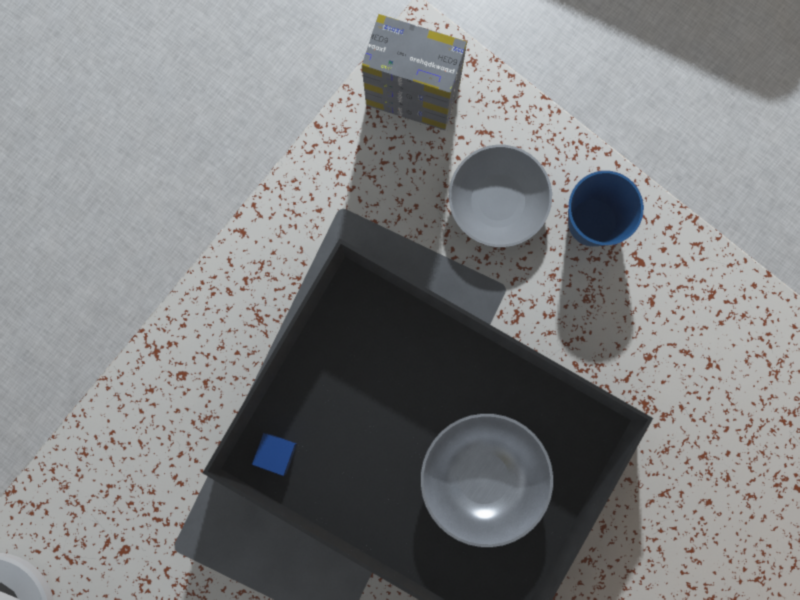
Distance, the spot at (201, 148) to the bowl at (486, 480)? Give it in feet. -> 3.1
what depth is the cup at (604, 209) at
Give it in feet. -> 5.5
Of the two, the spot at (531, 472) and the spot at (169, 24), which is closest to the camera? -> spot at (531, 472)
Could you estimate how far the box at (412, 71) is from the camera? Give it in feet. -> 5.0
